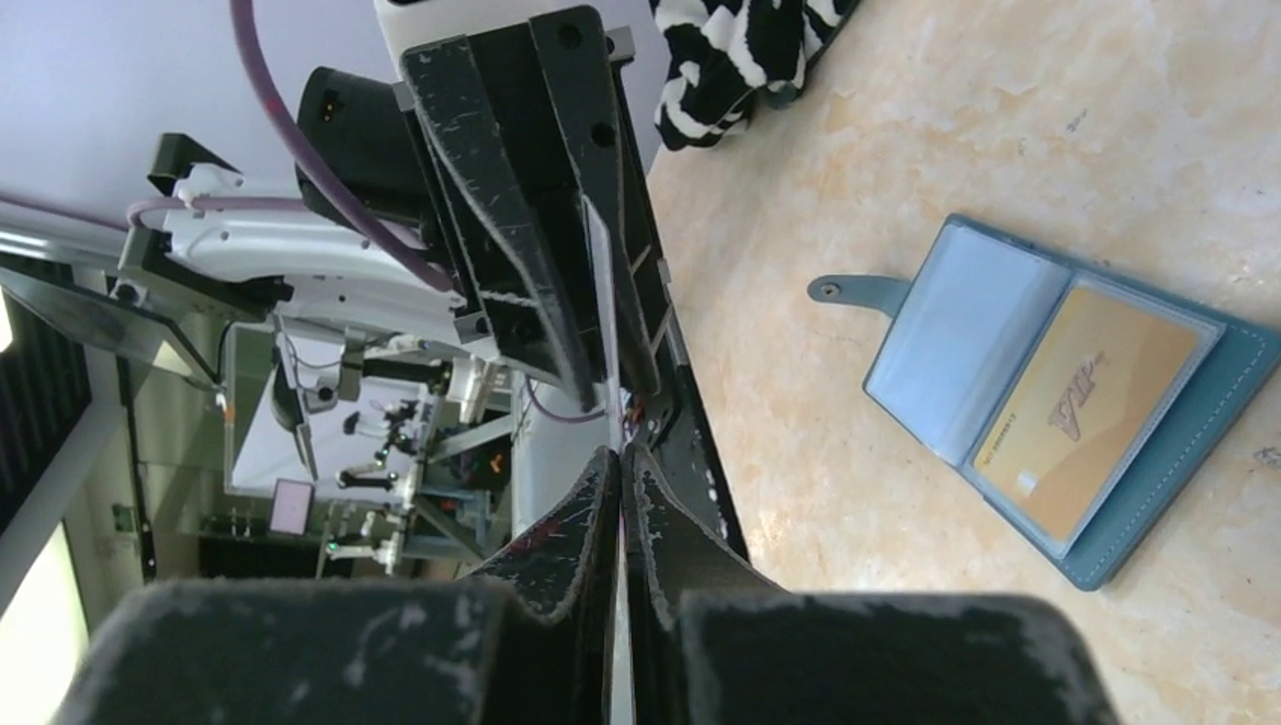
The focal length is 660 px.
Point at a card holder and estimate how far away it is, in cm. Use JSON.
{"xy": [981, 316], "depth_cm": 29.2}
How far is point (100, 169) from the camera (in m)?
0.743
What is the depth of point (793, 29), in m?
0.470
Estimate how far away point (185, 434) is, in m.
3.767
